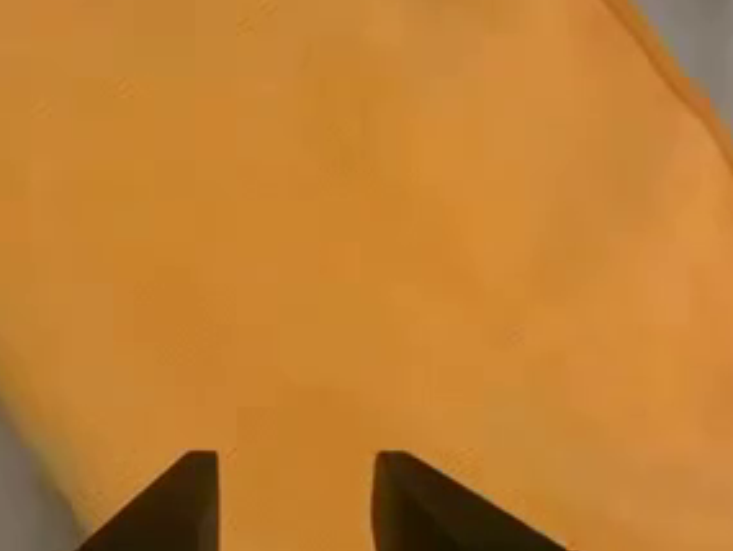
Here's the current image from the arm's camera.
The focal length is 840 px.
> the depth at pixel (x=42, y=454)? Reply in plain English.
I'd estimate 0.166 m.
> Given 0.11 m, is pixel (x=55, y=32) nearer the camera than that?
nope
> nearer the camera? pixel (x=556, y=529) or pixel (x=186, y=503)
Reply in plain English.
Pixel (x=186, y=503) is in front.
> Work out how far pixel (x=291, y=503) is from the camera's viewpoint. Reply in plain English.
Roughly 0.181 m from the viewpoint.
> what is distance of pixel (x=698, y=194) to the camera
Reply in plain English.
Approximately 0.243 m.
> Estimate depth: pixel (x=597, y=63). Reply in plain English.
Pixel (x=597, y=63) sits about 0.243 m away.
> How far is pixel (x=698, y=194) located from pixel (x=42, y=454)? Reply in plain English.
Straight line: 0.183 m.
